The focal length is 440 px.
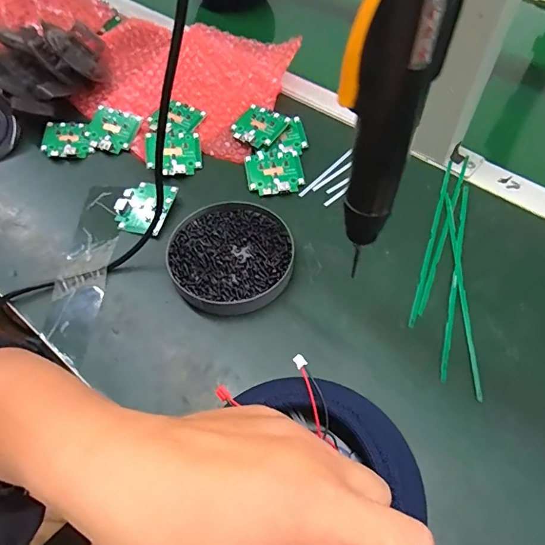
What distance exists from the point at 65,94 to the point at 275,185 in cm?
28.2

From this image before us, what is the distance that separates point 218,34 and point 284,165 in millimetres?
242

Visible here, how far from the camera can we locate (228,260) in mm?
394

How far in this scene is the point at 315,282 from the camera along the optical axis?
1.283 feet

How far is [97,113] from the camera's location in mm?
511

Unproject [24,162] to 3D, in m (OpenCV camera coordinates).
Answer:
(-0.284, -0.126, 0.500)

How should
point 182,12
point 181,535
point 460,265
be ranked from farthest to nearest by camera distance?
point 460,265
point 182,12
point 181,535

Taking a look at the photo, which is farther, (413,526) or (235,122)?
(235,122)

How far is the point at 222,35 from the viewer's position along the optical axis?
0.579 metres

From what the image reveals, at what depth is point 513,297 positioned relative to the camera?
0.379 m

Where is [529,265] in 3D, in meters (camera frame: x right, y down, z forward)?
(0.236, -0.007, 0.400)

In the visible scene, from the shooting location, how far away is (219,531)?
0.154m

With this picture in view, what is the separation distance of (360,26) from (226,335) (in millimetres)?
253

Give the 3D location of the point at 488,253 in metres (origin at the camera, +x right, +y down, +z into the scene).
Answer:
(0.202, -0.018, 0.410)

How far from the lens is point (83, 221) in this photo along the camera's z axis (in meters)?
0.444

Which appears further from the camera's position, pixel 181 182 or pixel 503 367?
pixel 181 182

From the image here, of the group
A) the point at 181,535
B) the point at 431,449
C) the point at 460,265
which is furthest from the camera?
the point at 460,265

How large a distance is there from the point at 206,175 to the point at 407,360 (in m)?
0.286

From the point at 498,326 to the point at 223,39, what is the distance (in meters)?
0.483

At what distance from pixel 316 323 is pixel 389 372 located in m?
0.069

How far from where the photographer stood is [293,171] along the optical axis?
1.537ft

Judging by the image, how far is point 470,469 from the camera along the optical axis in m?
0.304

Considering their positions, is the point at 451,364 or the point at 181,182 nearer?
the point at 451,364
